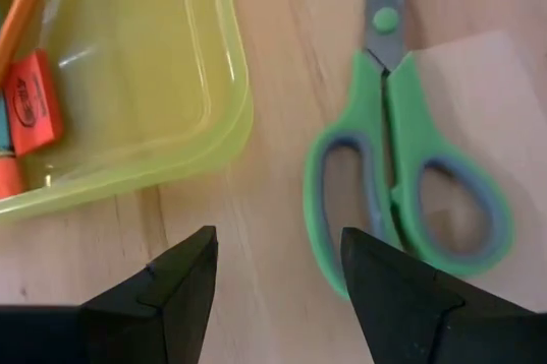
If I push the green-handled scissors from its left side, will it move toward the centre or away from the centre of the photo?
Away from the centre.
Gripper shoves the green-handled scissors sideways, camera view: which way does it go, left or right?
Right.
